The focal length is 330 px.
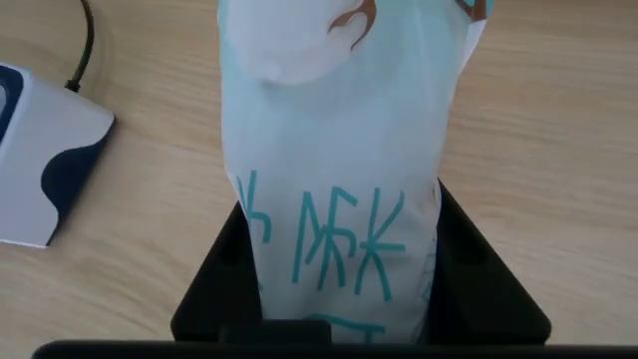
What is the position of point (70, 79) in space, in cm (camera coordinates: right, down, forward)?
(-22.3, -9.0, 29.3)

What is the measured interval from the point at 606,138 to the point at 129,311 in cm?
32.6

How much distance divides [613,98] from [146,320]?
334mm

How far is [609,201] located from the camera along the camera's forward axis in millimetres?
189

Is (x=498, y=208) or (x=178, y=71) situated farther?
(x=178, y=71)

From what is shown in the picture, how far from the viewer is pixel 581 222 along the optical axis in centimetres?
18.8

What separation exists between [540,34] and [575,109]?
6.0 cm

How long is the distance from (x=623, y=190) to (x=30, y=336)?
395 mm

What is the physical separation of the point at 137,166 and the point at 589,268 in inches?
12.03

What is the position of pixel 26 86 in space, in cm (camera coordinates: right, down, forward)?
(-17.3, -5.5, 19.3)

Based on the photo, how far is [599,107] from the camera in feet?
0.67

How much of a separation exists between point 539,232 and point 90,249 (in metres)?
0.30

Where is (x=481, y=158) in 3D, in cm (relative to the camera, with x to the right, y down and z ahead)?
(10.6, -1.3, 20.9)

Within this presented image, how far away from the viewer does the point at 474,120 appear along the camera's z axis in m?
0.22

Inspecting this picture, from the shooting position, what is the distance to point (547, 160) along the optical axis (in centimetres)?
20.1

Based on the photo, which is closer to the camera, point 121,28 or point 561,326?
point 561,326

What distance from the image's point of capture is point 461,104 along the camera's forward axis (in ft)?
0.73

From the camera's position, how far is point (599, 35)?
8.61 inches

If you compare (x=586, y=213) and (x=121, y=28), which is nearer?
(x=586, y=213)

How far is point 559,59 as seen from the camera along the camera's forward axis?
0.717 feet

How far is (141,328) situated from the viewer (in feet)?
0.70
